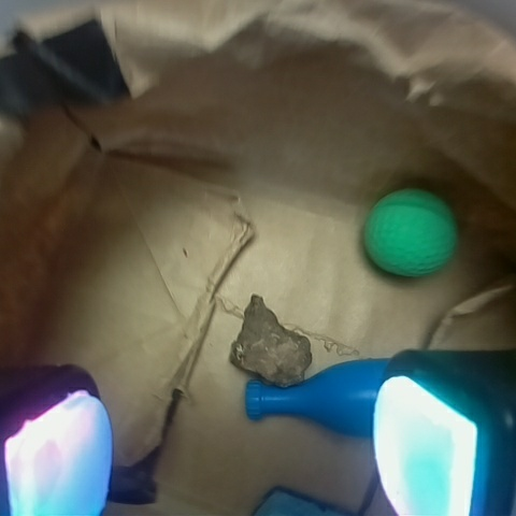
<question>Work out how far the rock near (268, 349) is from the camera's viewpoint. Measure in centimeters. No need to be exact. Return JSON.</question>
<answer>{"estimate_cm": 15}</answer>
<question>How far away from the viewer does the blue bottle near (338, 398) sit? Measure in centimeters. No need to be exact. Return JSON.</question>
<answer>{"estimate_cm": 15}</answer>
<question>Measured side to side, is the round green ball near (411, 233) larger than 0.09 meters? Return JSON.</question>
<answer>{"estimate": false}</answer>
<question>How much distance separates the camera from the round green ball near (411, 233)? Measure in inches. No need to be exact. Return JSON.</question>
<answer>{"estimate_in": 6}</answer>
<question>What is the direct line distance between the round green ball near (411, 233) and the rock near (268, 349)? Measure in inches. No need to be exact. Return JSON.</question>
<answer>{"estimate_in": 3}</answer>
